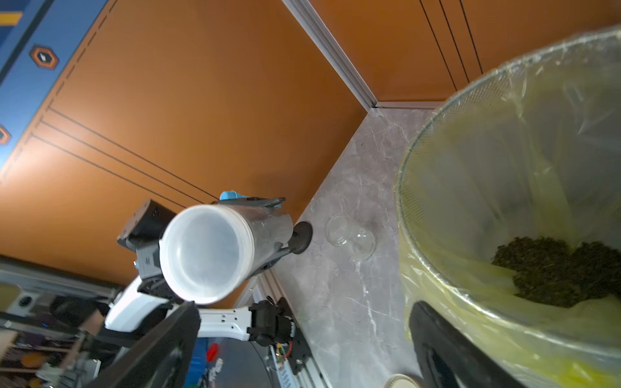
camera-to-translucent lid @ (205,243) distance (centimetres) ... 13.0
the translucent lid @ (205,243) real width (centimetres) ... 5.3
